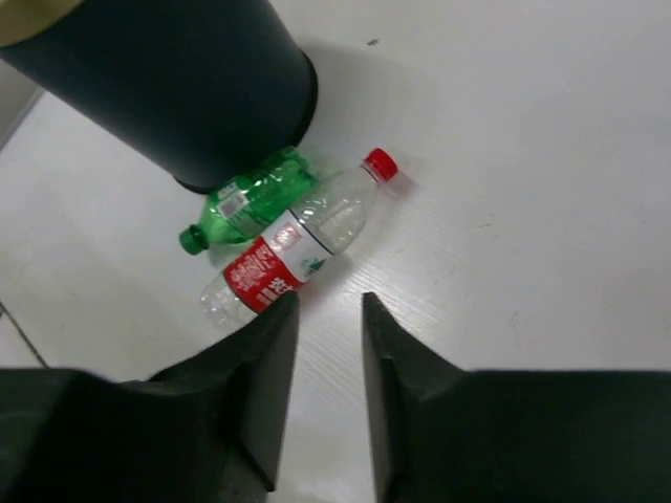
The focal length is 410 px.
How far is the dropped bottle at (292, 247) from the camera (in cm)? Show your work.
Actual size ~ 22.5 cm
Edge pixels: (208, 318), (395, 163)
Apparent size = sqrt((395 - 208)**2 + (318 - 163)**2) = 243 px
Depth = focal length * actual size / apparent size = 410 * 22.5 / 243 = 38.0 cm
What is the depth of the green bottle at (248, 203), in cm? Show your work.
Actual size ~ 16.0 cm
Edge pixels: (185, 248), (308, 162)
Apparent size = sqrt((308 - 185)**2 + (248 - 162)**2) = 150 px
Depth = focal length * actual size / apparent size = 410 * 16.0 / 150 = 43.7 cm
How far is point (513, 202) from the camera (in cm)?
36.6
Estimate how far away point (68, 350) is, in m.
0.507
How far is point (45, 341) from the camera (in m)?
0.527
